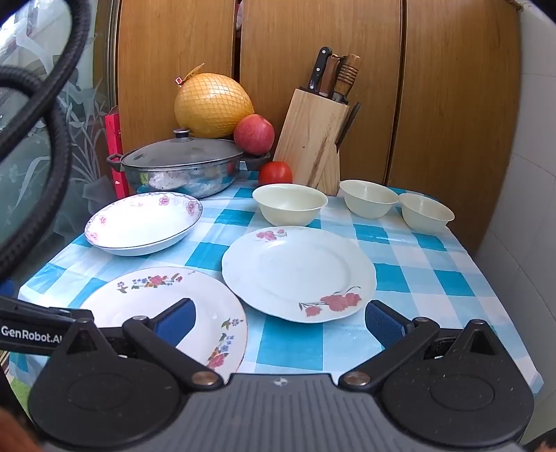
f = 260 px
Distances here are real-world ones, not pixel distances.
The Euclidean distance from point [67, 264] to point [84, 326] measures 312mm.
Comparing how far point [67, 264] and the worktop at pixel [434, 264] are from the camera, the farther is the worktop at pixel [434, 264].
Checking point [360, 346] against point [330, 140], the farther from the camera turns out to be point [330, 140].
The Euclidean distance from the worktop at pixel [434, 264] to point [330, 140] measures 305mm.
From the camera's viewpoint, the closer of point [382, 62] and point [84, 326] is point [84, 326].
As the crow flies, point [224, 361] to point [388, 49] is 649mm.
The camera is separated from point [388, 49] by 428mm.
